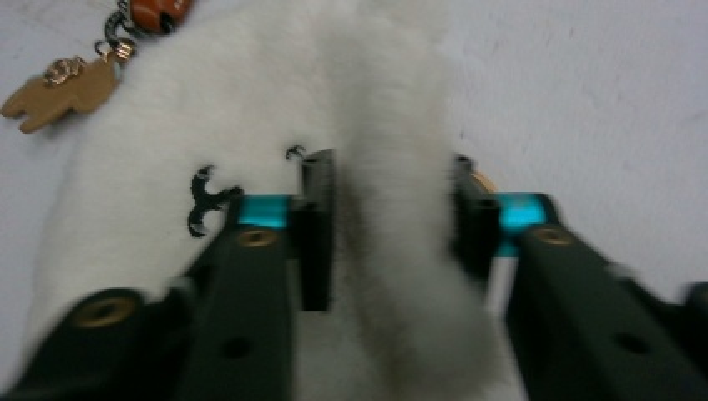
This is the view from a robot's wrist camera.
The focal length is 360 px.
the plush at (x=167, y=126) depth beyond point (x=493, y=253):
1.9 inches
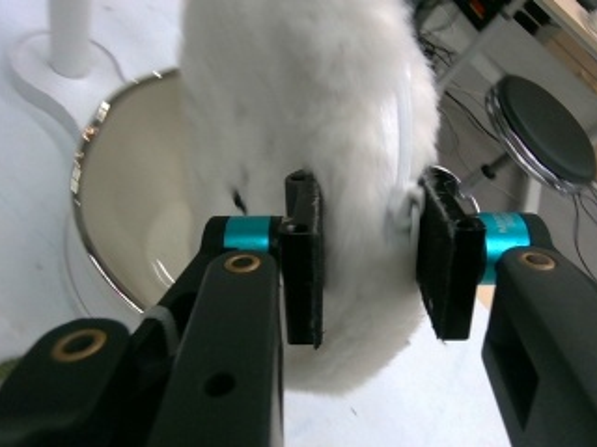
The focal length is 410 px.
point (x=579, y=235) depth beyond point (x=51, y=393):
71.2 inches
